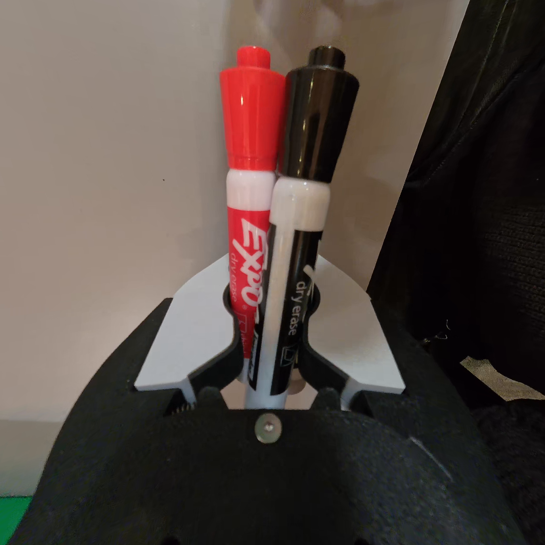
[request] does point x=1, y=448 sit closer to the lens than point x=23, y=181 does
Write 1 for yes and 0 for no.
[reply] 0
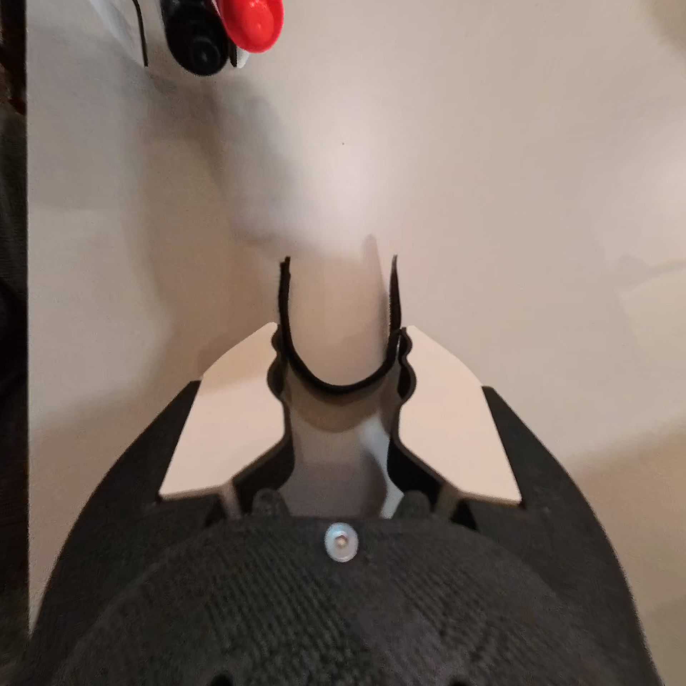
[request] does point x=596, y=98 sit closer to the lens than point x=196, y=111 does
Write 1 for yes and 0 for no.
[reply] 0
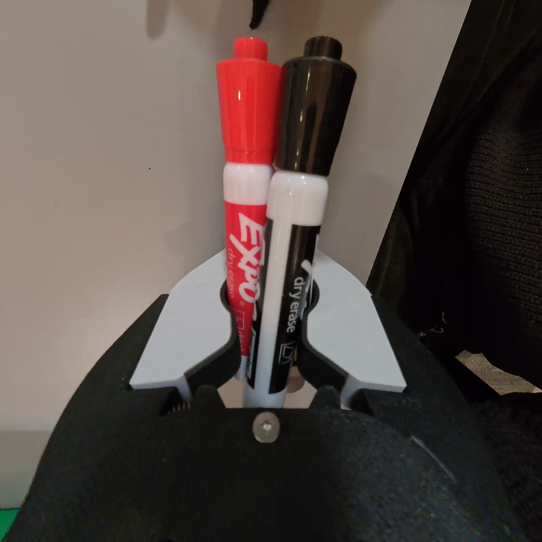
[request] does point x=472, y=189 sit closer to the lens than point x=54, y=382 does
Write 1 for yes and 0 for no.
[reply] 0
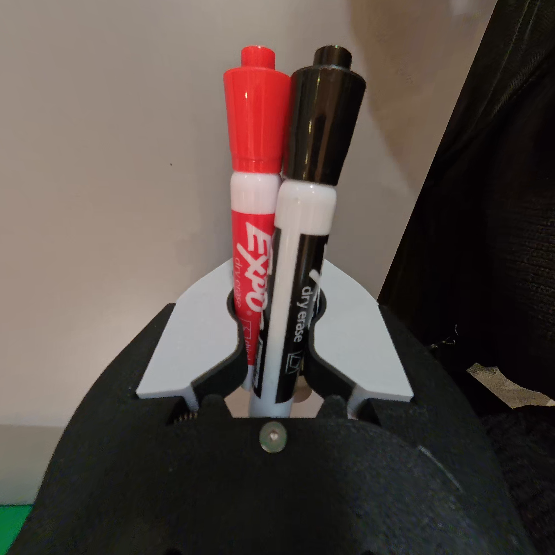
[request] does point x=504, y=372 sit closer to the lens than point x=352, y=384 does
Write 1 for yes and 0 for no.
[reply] 0
